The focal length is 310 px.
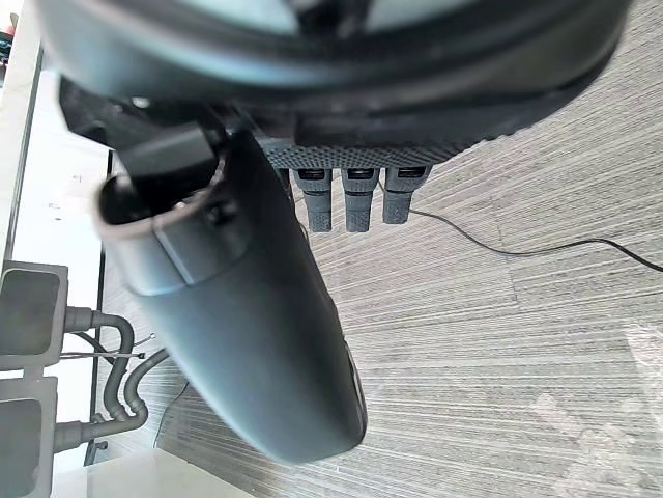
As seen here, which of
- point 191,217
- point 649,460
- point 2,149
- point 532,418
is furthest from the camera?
point 2,149

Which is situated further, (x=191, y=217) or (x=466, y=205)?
(x=466, y=205)

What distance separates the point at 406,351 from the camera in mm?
756

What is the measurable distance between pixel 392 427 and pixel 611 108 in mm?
786

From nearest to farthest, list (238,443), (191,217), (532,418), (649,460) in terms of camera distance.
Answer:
1. (191,217)
2. (649,460)
3. (532,418)
4. (238,443)

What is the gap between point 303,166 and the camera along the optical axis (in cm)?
9.9

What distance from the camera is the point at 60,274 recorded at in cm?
91.3

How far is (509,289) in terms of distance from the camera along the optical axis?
23.94 inches

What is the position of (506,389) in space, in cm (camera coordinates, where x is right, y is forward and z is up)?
(32.6, 60.0, -26.1)

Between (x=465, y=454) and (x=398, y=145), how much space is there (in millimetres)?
761

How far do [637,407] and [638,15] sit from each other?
63.6cm

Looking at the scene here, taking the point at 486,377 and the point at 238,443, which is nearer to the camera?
the point at 486,377

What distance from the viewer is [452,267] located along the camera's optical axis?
0.690 metres

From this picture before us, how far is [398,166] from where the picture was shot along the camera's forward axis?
0.343 ft

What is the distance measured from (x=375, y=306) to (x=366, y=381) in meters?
0.201

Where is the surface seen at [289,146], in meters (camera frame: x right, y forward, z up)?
(-0.011, 0.074, 0.025)

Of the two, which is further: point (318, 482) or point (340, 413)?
point (318, 482)

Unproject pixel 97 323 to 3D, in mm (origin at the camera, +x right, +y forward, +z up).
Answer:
(-789, 1030, -229)

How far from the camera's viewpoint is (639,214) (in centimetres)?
48.1

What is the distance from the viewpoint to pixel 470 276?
661 millimetres

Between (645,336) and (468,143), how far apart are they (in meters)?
0.611

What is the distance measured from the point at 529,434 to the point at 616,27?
0.703m

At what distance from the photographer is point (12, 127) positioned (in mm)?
800
